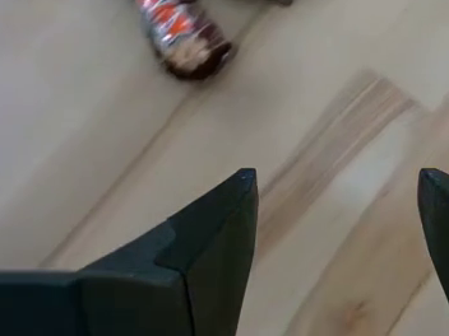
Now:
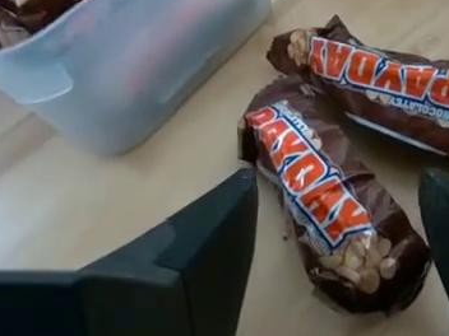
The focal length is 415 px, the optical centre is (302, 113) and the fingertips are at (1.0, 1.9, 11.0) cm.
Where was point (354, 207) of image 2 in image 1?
[184, 20]
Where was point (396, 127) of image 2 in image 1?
out of view
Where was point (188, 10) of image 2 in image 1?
out of view
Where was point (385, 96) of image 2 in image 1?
out of view
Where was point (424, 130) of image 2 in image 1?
out of view
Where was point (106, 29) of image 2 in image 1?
out of view
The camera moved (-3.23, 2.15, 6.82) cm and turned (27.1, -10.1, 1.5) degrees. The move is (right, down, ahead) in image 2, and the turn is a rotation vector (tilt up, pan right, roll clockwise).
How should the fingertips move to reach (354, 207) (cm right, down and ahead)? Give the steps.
Match in image 1: (184, 20)
Lens distortion: small
Corrected for the turn = (184, 20) rotated by (-27.1, 10.1, -1.5) degrees = (261, 223)
Parallax in x = 261 − 354 = -93 px
Pixels from centre = 261 − 302 = -41 px
Depth = (focal length × move right − pixels from centre × move ahead) / parallax = (415 × (-3.23) − (-41) × 6.82) / (-93) = (-1340.45 − (-279.62)) / (-93) = -1060.83 / (-93) = 11.4 cm
Right of the camera = (x − centre x) × depth / focal length = (354 − 302) × 11.4 / 415 = 1.4 cm
Down from the camera = (y − centre y) × depth / focal length = (207 − 113) × 11.4 / 415 = 2.6 cm
Offset = (right, down, depth) − fingertips = (1.4, 2.6, 11.4) − (1.0, 1.9, 11.0) = (0.4, 0.7, 0.4) cm
Would closing now pinch that exact spot? yes
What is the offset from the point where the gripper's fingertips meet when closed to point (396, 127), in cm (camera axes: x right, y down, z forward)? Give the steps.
Match in image 1: out of view, so can't triangulate
Depth ≈ 13.7 cm
Right of the camera = (x − centre x) × depth / focal length = (396 − 302) × 13.7 / 415 = 3.1 cm
Down from the camera = (y − centre y) × depth / focal length = (127 − 113) × 13.7 / 415 = 0.5 cm
Offset = (right, down, depth) − fingertips = (3.1, 0.5, 13.7) − (1.0, 1.9, 11.0) = (2.1, -1.4, 2.7) cm
Would closing now pinch that exact spot? no
